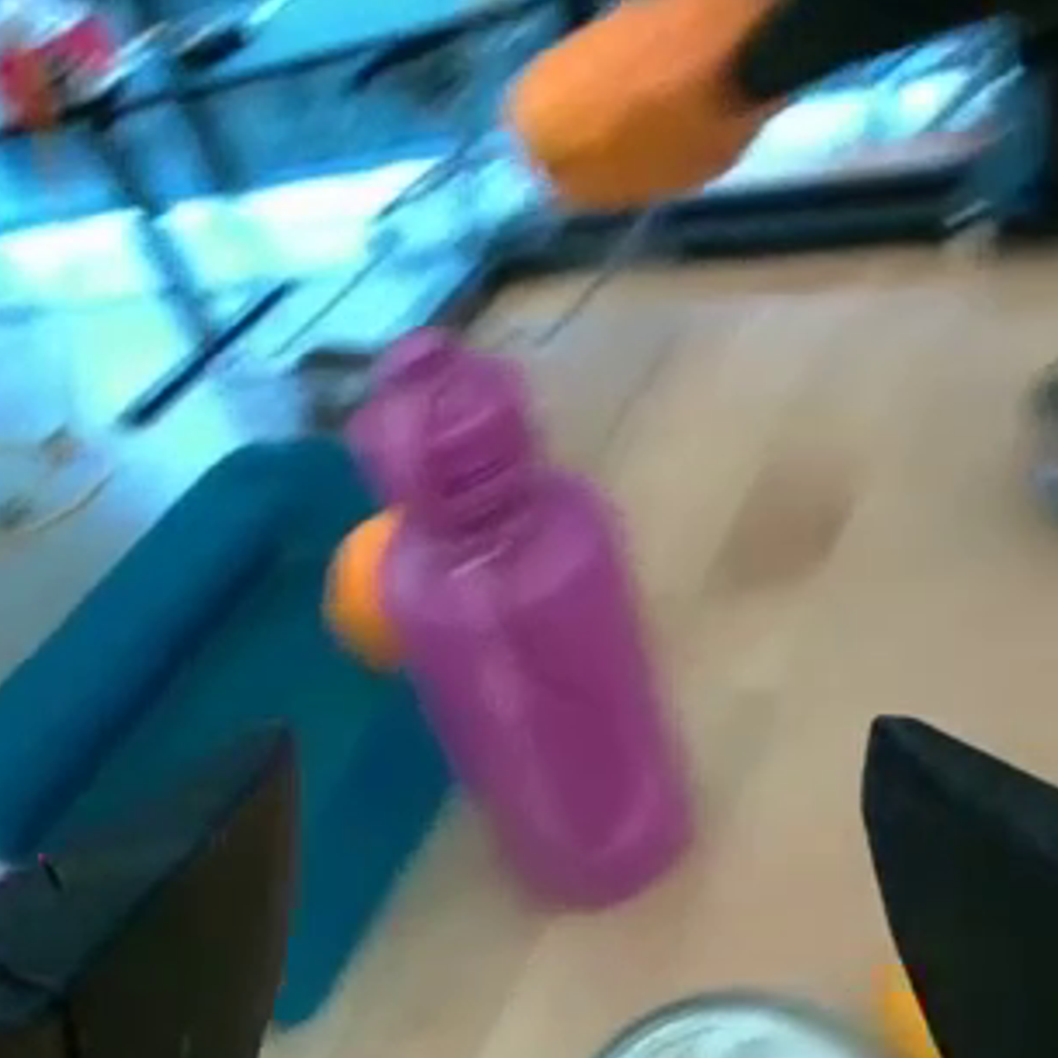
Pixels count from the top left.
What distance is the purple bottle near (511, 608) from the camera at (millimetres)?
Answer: Somewhere near 298 mm.
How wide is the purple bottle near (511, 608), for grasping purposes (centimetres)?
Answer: 6.7 cm wide.
